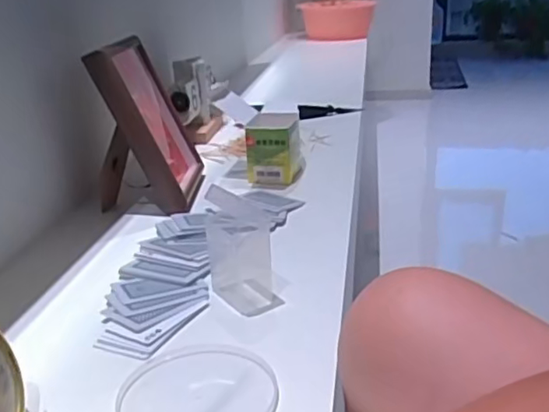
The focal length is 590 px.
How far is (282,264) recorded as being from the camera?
0.624m

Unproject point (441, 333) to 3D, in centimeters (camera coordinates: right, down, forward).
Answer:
(10.7, 8.2, 37.4)

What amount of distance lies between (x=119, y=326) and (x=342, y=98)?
6.978ft

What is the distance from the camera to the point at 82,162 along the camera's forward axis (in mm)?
814

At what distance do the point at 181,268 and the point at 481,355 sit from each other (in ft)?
1.097

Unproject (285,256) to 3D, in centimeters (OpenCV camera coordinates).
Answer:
(1.2, 5.5, 63.7)

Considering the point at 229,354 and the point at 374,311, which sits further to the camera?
the point at 229,354

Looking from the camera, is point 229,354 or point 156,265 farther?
point 156,265

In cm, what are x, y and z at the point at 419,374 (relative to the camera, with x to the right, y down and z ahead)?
(9.1, 10.5, 36.3)

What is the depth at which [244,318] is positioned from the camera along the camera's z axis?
53.3cm

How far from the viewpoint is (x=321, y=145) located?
103.2 centimetres

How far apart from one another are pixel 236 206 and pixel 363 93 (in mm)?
2020

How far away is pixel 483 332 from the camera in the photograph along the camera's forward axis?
36.8 cm

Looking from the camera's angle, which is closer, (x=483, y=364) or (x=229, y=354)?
(x=483, y=364)

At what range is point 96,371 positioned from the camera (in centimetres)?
47.1

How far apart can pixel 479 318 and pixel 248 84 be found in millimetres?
1512

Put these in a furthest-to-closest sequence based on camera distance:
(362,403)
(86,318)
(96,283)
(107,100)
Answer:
(107,100), (96,283), (86,318), (362,403)

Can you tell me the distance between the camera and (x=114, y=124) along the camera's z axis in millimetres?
720

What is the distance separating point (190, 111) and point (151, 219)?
34.7cm

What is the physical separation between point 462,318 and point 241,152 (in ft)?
2.194

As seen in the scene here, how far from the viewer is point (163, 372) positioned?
0.454 meters

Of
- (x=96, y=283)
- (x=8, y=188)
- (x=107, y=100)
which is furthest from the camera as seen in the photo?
(x=8, y=188)

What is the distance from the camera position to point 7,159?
121.1cm
